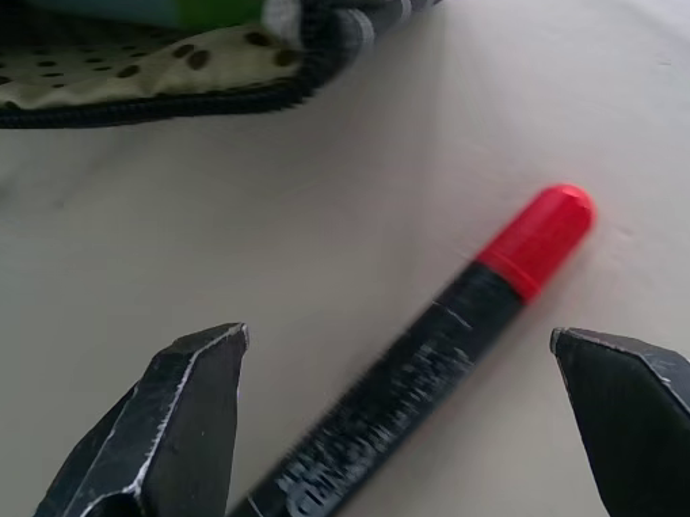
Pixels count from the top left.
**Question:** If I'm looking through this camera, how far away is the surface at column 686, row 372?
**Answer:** 7.0 centimetres

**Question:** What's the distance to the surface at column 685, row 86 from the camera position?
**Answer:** 13.8 centimetres

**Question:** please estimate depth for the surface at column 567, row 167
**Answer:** 13.5 centimetres

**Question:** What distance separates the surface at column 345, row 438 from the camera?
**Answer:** 11.9 centimetres

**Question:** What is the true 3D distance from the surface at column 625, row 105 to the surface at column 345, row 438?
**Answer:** 11.0 centimetres

